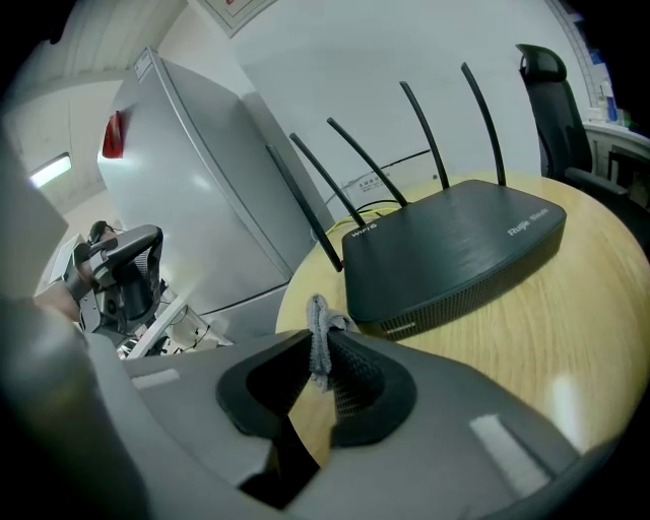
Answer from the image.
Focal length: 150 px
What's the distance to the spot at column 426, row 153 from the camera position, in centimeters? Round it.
34

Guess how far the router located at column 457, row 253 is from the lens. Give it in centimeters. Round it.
9

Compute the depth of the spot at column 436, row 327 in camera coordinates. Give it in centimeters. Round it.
10

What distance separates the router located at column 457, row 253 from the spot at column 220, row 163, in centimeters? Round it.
42

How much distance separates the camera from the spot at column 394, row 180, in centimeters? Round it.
40

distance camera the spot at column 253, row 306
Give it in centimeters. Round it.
39

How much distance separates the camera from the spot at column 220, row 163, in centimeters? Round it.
27

